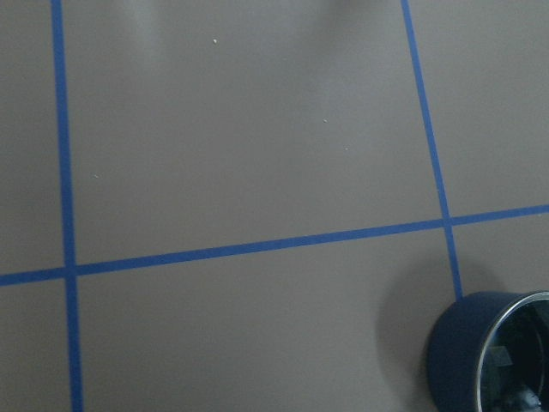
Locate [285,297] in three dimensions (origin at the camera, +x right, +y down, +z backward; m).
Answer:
(0.011, 0.092, -0.407)

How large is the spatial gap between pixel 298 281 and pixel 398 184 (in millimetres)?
161

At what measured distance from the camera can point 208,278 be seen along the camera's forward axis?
1.286 feet

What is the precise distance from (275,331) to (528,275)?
1.046 feet

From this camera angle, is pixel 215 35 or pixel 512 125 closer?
pixel 215 35

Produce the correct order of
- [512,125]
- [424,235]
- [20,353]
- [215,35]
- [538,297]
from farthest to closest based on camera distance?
[512,125]
[424,235]
[215,35]
[538,297]
[20,353]

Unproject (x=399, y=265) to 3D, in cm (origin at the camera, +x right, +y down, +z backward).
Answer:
(13.8, 6.4, -44.1)

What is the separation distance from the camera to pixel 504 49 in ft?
1.685

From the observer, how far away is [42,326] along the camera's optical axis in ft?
1.159

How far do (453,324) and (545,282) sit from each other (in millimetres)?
162

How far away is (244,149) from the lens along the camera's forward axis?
41.7 centimetres

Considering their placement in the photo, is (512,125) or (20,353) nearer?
(20,353)

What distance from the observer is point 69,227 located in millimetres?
369

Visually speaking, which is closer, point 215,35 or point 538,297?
point 538,297

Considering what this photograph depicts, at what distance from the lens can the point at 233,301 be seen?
1.295ft

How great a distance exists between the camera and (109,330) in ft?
1.199

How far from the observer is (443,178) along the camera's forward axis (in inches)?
18.46

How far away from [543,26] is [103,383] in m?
0.681

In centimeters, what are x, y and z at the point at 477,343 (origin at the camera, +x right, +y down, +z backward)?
(18.7, 12.5, -36.5)

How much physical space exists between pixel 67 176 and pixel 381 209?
1.061 feet

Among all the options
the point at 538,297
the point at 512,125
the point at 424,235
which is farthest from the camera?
the point at 512,125

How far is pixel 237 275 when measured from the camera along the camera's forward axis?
0.399m

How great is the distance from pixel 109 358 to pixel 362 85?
1.271 ft
